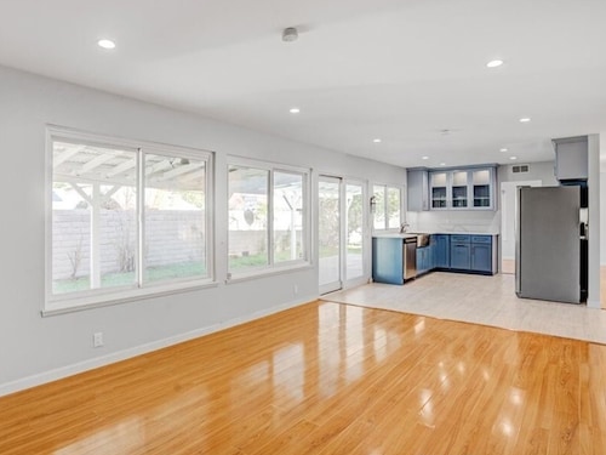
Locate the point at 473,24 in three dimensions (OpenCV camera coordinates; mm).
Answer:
(1009, -1211, 2445)

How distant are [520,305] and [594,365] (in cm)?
235

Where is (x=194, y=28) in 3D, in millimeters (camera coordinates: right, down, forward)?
(-669, -1219, 2360)

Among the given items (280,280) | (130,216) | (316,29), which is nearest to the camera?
(316,29)

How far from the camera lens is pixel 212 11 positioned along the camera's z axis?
7.13 ft

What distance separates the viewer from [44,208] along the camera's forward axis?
302 centimetres

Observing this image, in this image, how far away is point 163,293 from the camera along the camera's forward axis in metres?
3.90

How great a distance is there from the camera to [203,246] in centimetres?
449

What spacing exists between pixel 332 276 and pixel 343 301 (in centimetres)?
81

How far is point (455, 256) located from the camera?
9.01 metres

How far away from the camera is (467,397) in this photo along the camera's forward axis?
296 centimetres

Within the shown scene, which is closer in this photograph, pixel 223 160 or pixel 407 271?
pixel 223 160

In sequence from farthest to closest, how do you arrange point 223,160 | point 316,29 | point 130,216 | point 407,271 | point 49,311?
point 407,271 → point 223,160 → point 130,216 → point 49,311 → point 316,29

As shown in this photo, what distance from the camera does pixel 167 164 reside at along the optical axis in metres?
4.09

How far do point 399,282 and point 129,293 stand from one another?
5212 millimetres

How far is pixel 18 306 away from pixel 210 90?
2.37m

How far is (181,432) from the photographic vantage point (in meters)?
2.37

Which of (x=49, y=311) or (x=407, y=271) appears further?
(x=407, y=271)

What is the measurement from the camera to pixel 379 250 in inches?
307

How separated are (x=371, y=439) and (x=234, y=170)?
3454 mm

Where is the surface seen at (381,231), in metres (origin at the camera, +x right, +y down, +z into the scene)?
(1.62, 0.08, 8.44)

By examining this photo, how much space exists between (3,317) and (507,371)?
13.3 feet

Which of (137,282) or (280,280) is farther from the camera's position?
(280,280)
